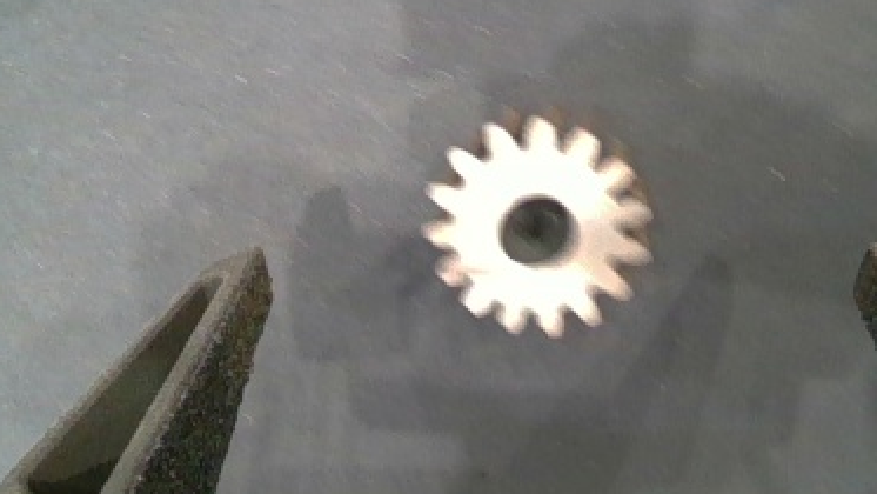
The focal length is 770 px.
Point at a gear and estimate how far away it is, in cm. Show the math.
Pixel: (541, 229)
Opposite edges: (426, 227), (643, 227)
Apparent size = 643 - 426 = 217 px
Physical size: about 4.2 cm
Distance = focal length * physical size / apparent size = 770 * 4.2 / 217 = 14.9 cm
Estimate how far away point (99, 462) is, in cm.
8.6
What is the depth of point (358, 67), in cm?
16.2
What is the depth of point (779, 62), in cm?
15.3
